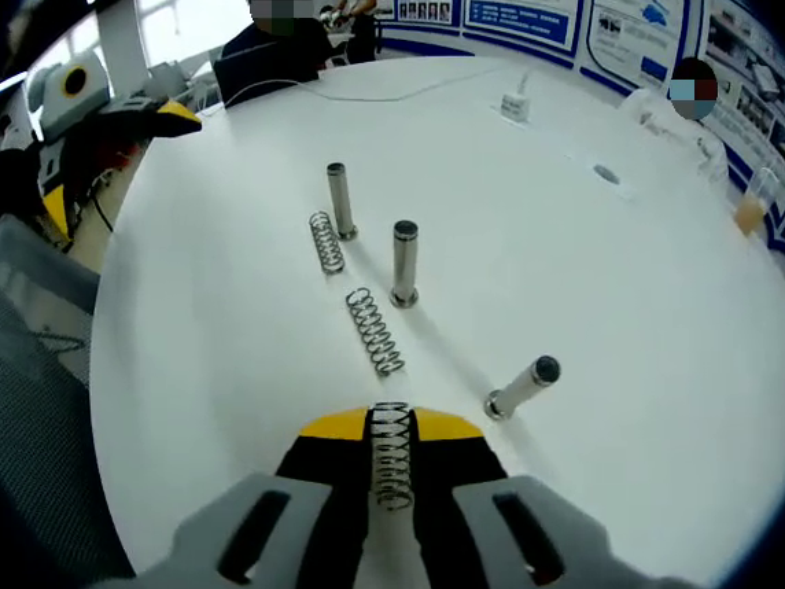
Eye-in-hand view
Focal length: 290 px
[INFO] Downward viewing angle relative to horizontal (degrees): 56
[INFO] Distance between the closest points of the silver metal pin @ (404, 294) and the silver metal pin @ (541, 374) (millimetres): 70
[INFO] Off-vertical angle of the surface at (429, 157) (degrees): 90
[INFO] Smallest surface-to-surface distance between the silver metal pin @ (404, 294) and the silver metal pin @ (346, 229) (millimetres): 57
